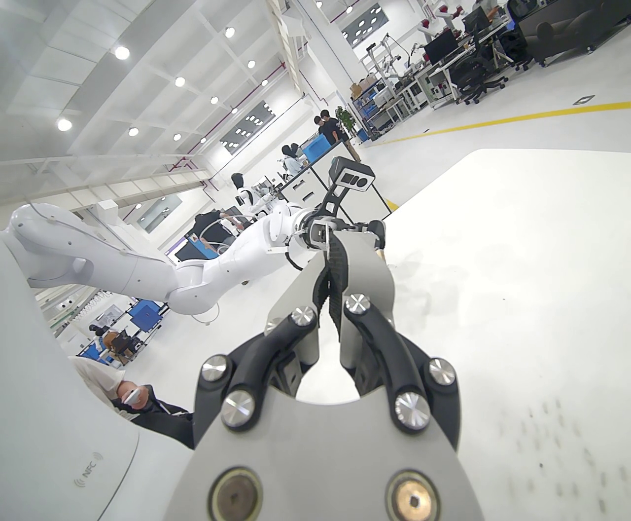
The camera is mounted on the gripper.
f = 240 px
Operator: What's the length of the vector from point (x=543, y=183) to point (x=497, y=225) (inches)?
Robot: 3.9 inches
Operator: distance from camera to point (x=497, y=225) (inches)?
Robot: 13.8 inches
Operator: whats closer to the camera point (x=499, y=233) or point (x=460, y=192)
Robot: Point (x=499, y=233)
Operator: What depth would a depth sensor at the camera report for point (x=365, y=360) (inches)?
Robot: 3.3 inches
